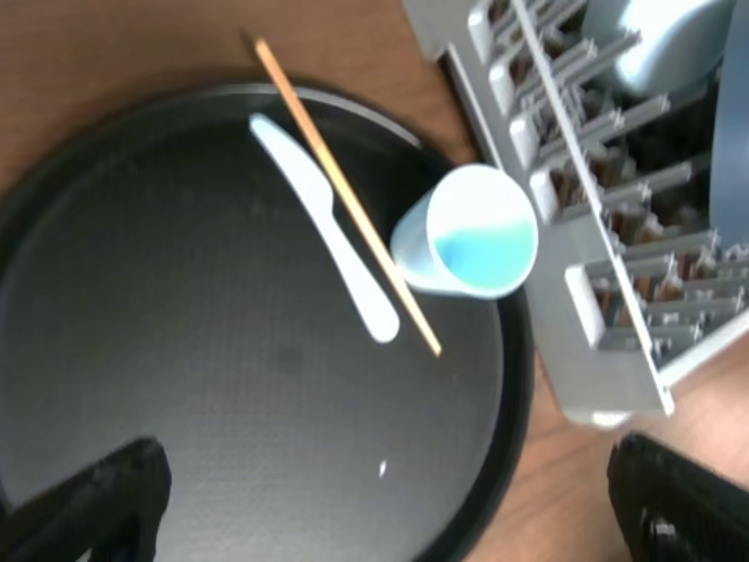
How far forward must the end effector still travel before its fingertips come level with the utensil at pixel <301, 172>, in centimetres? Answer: 26.5 centimeters
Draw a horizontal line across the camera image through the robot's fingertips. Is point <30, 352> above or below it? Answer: above
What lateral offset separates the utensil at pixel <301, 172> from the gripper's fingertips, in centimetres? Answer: left: 6.0 centimeters
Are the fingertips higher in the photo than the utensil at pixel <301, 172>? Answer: no
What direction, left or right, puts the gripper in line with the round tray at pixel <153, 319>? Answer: left
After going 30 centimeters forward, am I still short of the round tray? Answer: no
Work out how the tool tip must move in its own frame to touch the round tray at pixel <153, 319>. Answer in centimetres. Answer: left: 14.2 centimeters, down: 8.1 centimeters and forward: 19.0 centimeters
